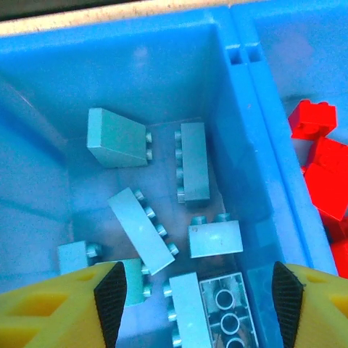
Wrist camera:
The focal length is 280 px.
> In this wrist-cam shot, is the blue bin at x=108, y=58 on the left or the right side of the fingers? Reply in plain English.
My answer: left.
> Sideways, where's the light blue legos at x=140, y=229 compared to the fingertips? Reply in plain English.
4.2 cm left or so.
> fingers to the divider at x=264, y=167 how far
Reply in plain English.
About 6.6 cm.
